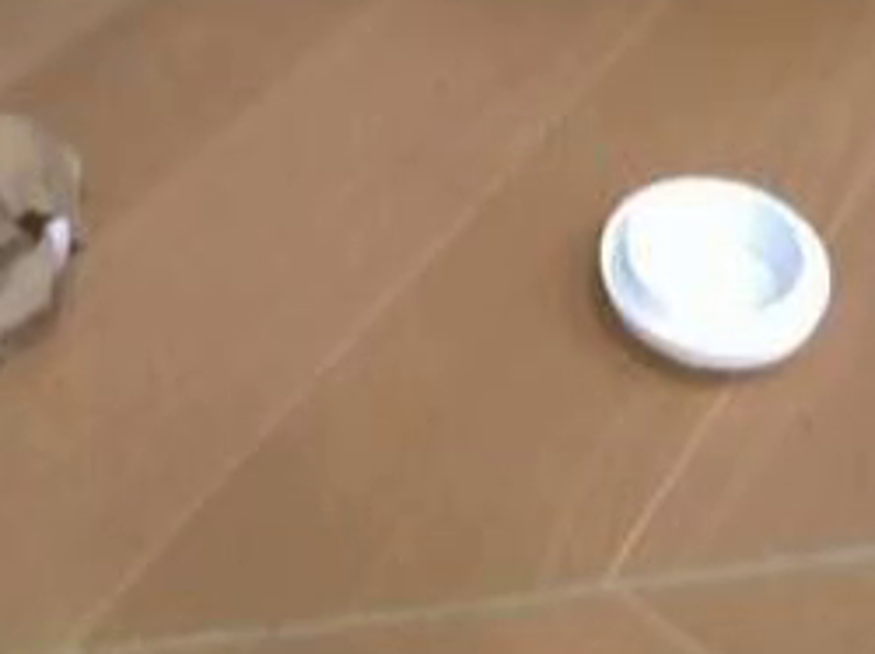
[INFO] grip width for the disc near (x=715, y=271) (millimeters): 96
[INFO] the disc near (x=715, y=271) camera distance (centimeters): 49.0
